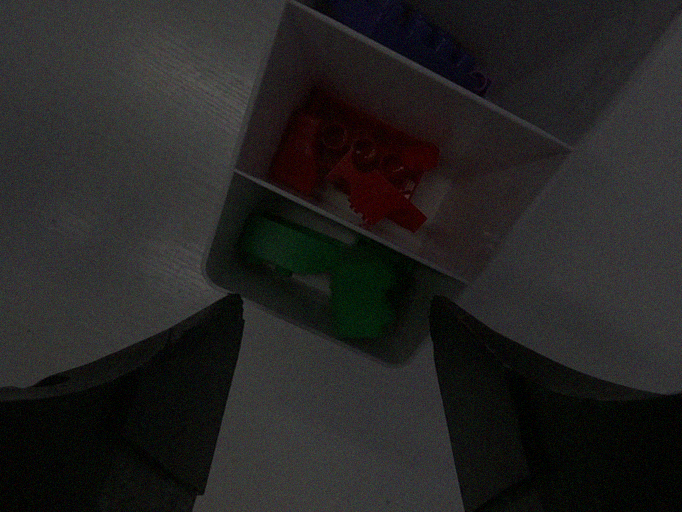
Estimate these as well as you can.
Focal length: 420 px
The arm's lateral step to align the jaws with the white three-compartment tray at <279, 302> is 26mm left.
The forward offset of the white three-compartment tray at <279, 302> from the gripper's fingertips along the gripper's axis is 20mm.
